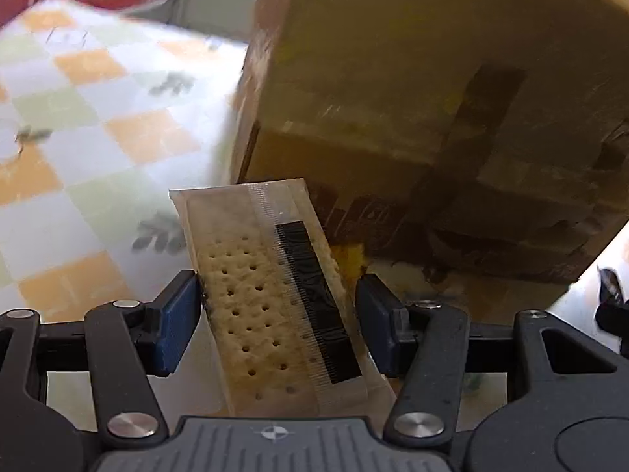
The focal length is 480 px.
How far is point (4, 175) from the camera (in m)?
0.273
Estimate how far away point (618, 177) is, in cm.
26.7
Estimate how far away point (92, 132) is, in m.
0.329
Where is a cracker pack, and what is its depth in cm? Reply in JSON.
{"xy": [277, 300], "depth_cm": 13.8}
